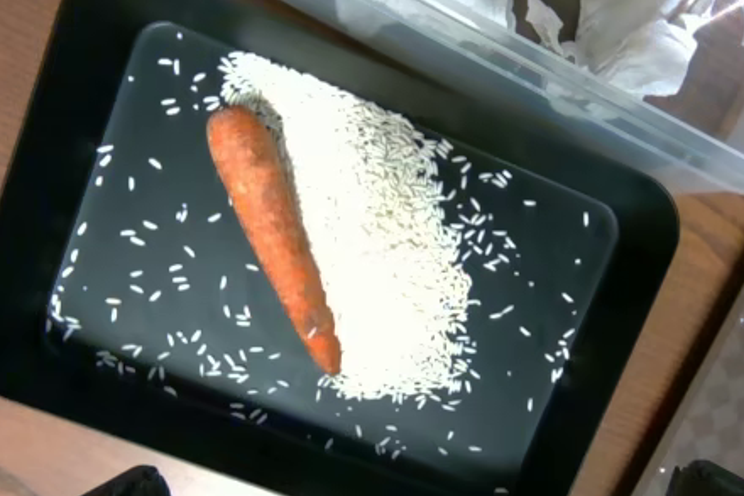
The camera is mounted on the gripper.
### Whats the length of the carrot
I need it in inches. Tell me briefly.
The overall length of the carrot works out to 4.9 inches.

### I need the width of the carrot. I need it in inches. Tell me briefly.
The real-world width of the carrot is close to 1.0 inches.

